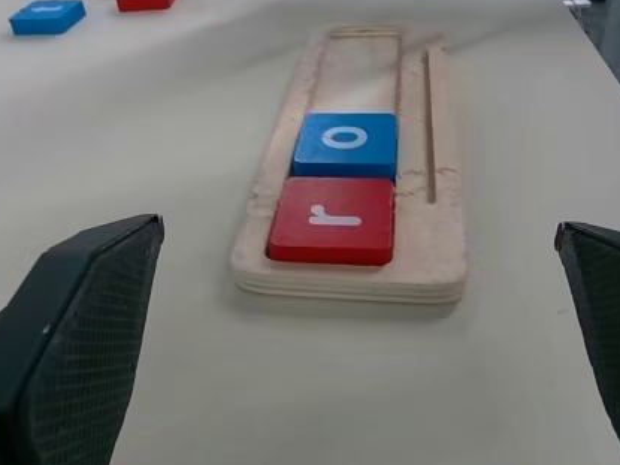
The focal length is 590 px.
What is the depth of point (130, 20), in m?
0.30
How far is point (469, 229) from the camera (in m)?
0.16
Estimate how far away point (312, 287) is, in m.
0.14
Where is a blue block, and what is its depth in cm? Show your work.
Pixel: (339, 145)
Edges: (296, 146), (396, 146)
Size in the image = 396 - 296 = 100 px
Physical size ≈ 3.0 cm
Depth = focal length × physical size / size in the image = 590 × 3.0 / 100 = 17.7 cm
